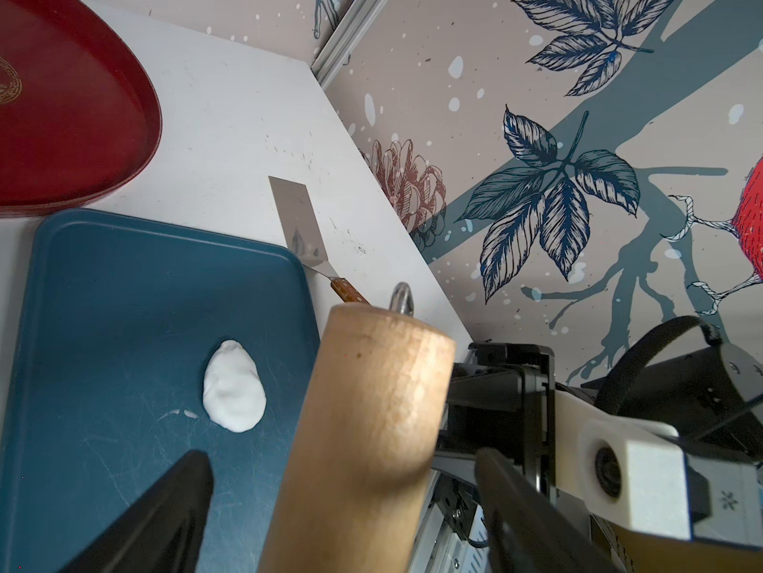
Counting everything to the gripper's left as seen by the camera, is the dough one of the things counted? Yes
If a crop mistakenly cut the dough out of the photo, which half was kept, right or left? Right
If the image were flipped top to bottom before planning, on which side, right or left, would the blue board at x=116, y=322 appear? Left
